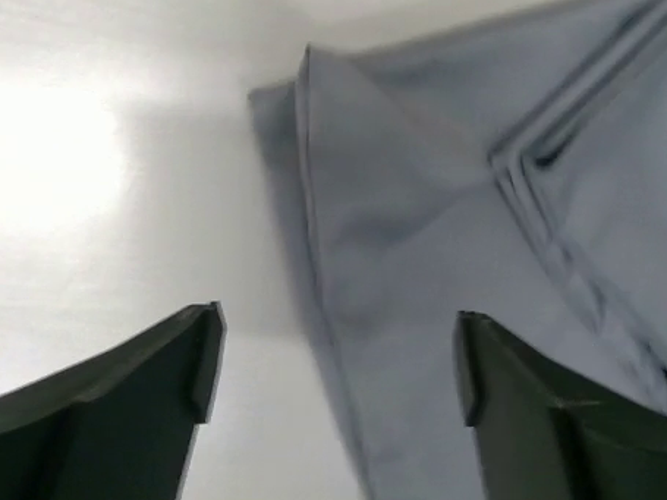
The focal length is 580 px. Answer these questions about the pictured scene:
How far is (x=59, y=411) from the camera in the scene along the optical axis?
8.1 centimetres

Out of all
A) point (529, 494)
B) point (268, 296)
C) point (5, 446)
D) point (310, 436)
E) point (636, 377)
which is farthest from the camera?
point (636, 377)

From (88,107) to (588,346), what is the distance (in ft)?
0.83

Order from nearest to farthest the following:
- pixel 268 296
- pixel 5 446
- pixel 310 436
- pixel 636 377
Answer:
pixel 5 446 < pixel 268 296 < pixel 310 436 < pixel 636 377

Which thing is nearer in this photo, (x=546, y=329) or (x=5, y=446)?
(x=5, y=446)

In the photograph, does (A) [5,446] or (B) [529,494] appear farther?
(B) [529,494]

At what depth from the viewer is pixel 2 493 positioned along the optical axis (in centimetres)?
6.5

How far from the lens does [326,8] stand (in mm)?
226

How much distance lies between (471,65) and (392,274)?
9.6cm

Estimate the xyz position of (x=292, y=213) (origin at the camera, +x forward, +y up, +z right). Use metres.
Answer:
(0.240, 0.015, -0.017)

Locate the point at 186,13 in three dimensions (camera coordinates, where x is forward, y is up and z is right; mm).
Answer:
(216, 88, -54)

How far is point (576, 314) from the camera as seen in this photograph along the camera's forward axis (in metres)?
0.28

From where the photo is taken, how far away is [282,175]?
236mm

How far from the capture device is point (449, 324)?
268mm

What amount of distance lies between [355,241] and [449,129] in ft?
0.20

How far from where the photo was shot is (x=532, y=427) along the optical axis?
89mm

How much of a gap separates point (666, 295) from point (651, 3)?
0.469 ft

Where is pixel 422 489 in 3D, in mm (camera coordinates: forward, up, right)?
(287, -121, 45)

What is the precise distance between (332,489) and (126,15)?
224 millimetres

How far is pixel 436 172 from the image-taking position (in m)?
0.25

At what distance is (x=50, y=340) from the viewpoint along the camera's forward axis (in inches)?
9.26

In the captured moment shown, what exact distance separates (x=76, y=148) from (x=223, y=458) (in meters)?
0.15

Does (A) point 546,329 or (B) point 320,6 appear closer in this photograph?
(B) point 320,6
